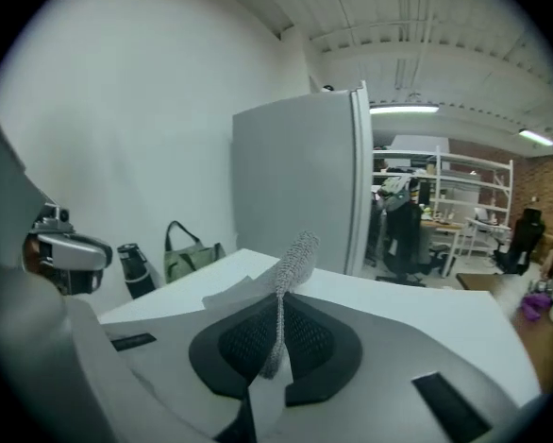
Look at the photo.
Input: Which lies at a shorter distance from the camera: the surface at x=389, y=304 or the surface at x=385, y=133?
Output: The surface at x=389, y=304
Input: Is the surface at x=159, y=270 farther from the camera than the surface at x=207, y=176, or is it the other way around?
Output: The surface at x=207, y=176
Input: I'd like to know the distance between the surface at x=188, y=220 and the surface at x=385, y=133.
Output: 458.6 cm
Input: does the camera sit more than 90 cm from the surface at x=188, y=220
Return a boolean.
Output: False
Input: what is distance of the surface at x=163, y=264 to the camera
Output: 54.1 cm
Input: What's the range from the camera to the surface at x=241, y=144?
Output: 64.0 cm
